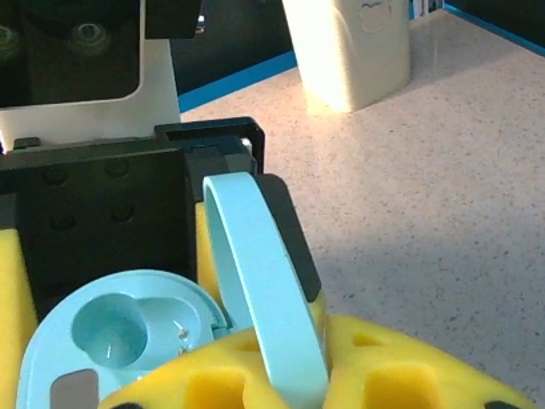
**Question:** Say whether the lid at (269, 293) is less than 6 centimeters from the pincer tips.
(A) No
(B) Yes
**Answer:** (B) Yes

